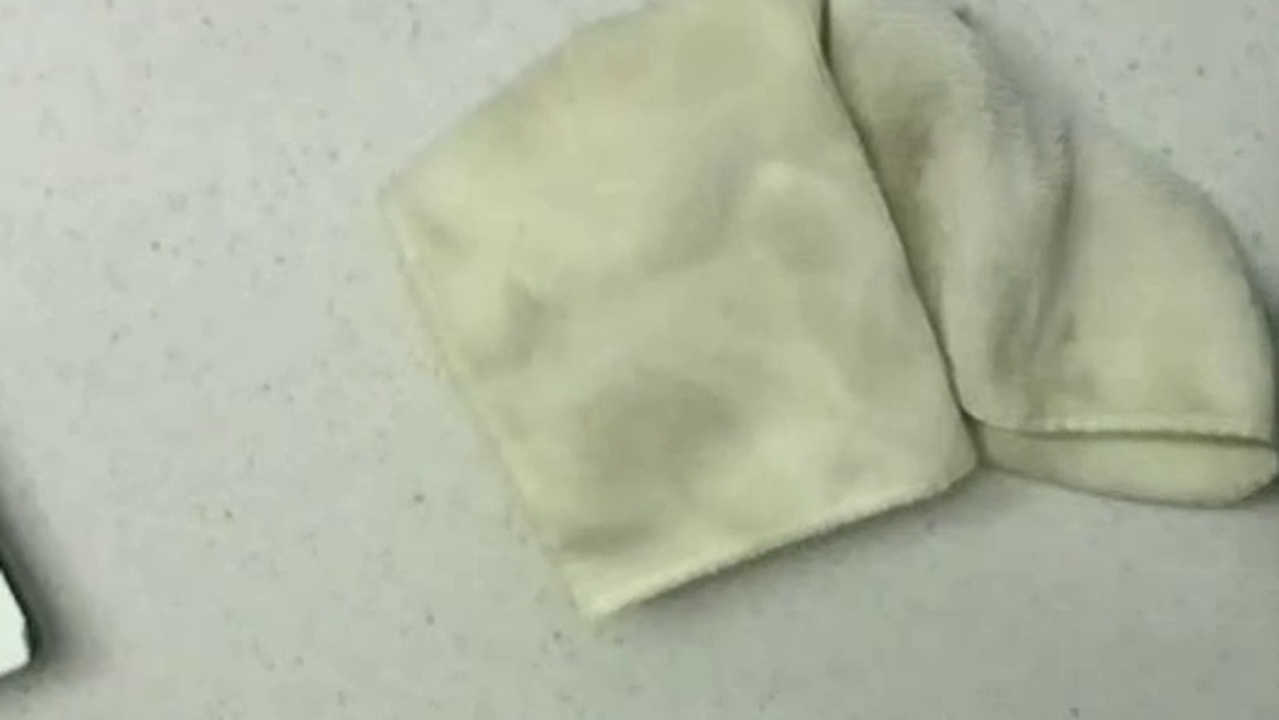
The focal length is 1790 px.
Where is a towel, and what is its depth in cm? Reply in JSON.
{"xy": [799, 277], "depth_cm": 40.6}
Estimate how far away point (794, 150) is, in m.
0.389
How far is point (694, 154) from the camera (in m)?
0.392
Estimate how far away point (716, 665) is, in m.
0.484
